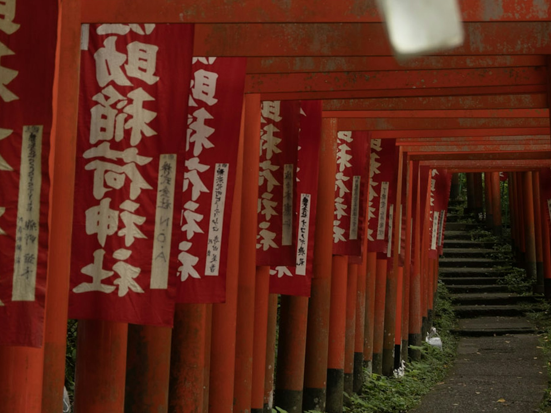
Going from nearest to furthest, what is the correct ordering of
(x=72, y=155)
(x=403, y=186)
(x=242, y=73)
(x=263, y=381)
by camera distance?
(x=72, y=155) < (x=242, y=73) < (x=263, y=381) < (x=403, y=186)

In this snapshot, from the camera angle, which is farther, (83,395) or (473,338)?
(473,338)

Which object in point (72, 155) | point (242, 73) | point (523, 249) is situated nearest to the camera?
point (72, 155)

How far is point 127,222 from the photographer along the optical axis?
21.4 ft

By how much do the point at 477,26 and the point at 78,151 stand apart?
310 centimetres

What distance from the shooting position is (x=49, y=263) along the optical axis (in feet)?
21.0

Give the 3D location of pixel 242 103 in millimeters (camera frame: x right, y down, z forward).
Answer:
(-261, -807, 8518)

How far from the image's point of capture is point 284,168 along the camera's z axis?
469 inches

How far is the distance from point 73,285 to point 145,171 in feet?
2.69

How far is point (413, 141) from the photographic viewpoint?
18.4 metres

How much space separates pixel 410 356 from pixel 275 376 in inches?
288

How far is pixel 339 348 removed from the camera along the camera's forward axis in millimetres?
15727

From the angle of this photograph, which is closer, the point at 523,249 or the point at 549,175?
the point at 549,175

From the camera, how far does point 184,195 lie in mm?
8003

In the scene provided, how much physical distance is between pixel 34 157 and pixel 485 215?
117 ft

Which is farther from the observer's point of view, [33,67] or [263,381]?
[263,381]

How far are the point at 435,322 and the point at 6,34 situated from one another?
22087 mm

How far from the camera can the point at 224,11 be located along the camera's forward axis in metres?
6.79

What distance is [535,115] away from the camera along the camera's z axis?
41.9 feet

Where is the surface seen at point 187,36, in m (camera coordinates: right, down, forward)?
(-0.56, -1.07, 6.89)

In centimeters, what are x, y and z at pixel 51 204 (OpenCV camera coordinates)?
(-120, -1, 583)

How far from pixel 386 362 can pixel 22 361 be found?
14864mm

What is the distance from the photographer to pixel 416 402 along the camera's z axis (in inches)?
700
